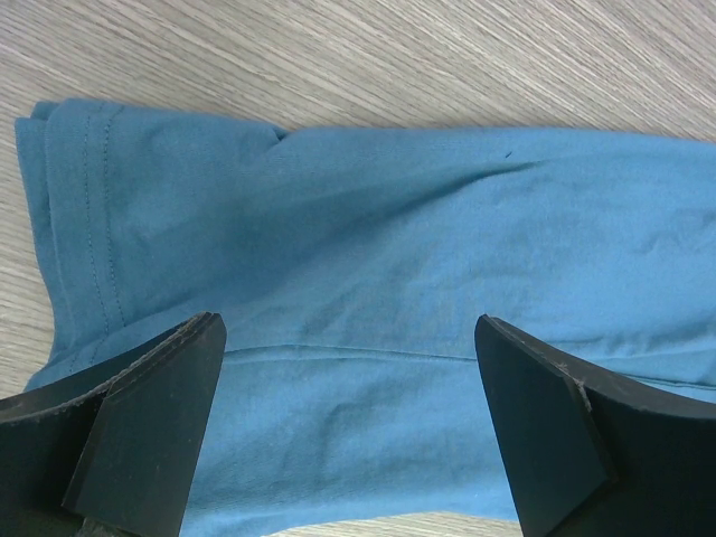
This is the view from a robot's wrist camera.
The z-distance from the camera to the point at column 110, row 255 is 6.9 inches.
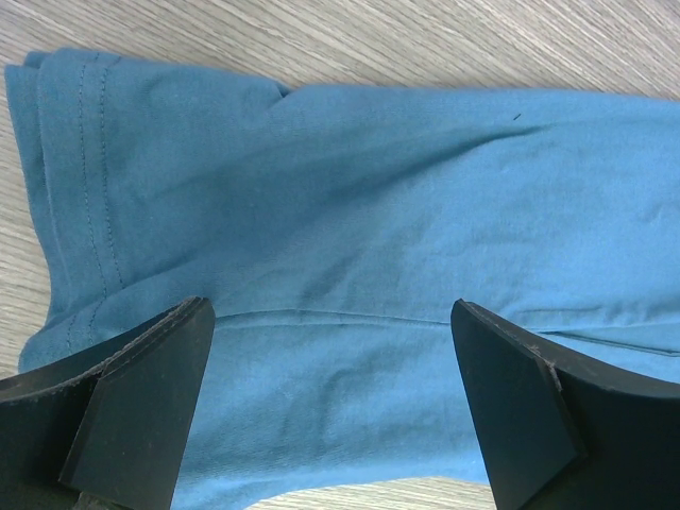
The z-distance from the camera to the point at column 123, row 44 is 6.1 inches.
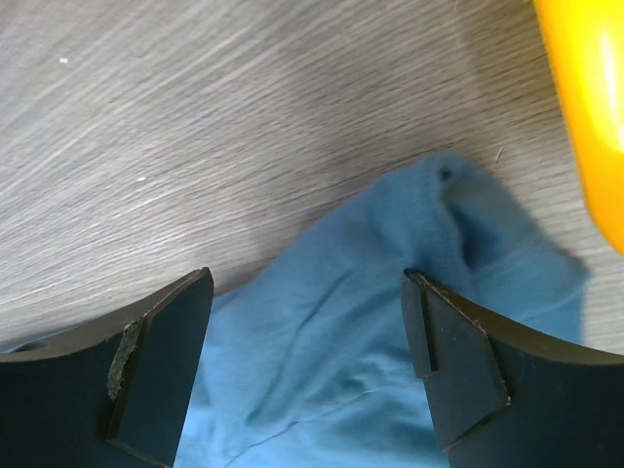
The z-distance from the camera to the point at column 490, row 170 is 5.2 inches.
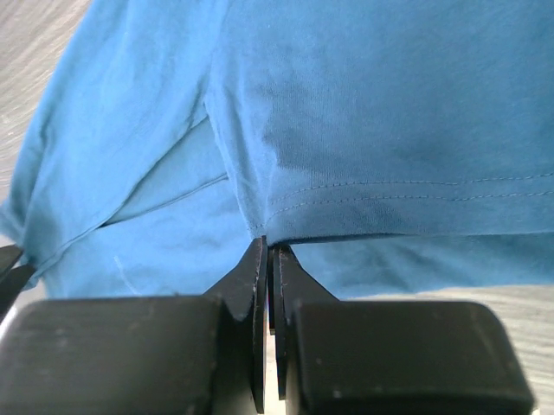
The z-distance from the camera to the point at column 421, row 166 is 5.9 inches.
